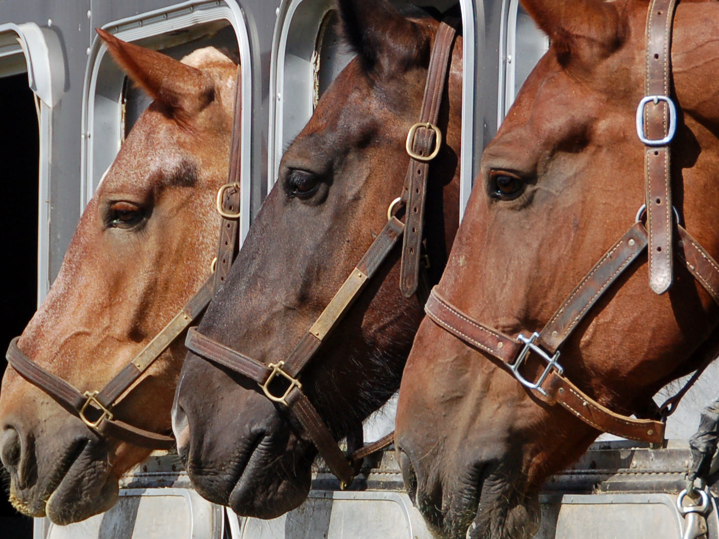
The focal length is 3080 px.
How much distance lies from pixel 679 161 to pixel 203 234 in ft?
8.64

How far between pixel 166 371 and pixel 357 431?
36.3 inches

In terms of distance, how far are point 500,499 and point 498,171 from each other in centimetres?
62

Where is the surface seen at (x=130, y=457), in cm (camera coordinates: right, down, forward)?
(-60, 49, 803)

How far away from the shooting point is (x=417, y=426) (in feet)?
18.5

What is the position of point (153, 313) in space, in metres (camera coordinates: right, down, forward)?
(-0.53, 0.11, 7.95)

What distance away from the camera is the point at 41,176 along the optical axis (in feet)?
28.1

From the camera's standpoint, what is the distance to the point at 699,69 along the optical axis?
5.63m

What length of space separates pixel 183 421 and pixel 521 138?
4.37 feet

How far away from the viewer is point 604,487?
5705 millimetres

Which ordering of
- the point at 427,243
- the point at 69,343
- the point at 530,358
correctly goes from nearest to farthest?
1. the point at 530,358
2. the point at 427,243
3. the point at 69,343

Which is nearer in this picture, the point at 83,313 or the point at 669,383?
the point at 669,383

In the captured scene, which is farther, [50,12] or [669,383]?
[50,12]

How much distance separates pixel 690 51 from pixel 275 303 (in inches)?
51.5

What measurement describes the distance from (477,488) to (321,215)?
1315 mm

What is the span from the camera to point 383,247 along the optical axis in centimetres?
655

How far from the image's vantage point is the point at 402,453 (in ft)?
18.9

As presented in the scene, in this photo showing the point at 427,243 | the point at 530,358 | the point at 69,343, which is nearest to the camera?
the point at 530,358

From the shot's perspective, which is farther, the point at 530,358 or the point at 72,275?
the point at 72,275

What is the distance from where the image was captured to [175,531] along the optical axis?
751cm

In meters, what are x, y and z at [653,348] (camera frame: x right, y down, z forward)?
(0.52, 0.14, 5.49)

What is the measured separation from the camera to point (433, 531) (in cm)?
575

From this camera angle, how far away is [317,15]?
725 centimetres
